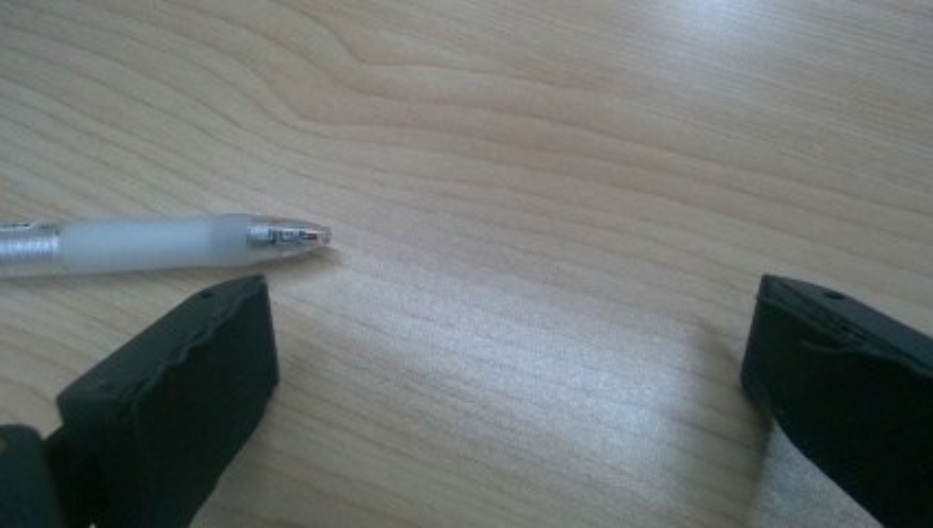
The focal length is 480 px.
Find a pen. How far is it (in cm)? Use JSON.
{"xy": [124, 245], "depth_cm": 9.9}
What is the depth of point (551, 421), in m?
0.093
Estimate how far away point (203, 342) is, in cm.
6.2
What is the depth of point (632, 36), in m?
0.141
